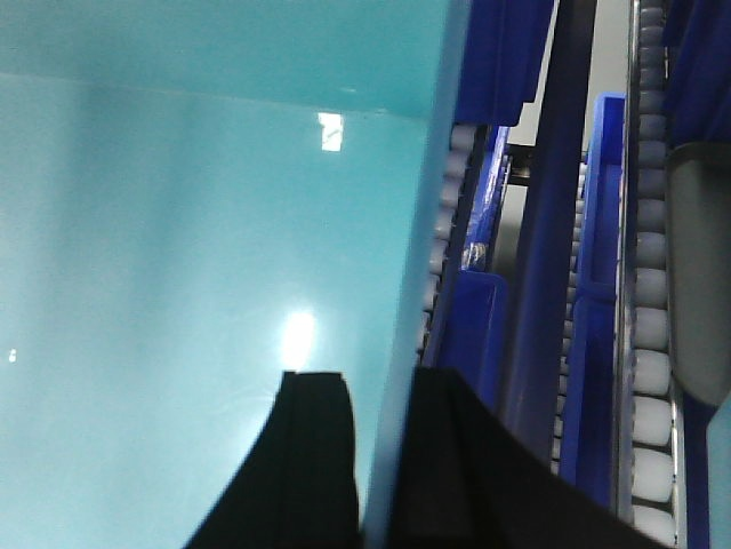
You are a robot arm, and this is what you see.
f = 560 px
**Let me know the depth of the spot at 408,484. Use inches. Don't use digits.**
three inches

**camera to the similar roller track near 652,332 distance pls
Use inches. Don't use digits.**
seventeen inches

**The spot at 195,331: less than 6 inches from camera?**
no

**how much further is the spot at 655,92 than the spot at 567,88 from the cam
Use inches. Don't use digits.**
three inches

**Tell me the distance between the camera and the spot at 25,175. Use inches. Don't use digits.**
nine inches

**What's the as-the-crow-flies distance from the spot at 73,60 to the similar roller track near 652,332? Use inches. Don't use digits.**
sixteen inches

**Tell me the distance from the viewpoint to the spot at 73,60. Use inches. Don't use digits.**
nine inches

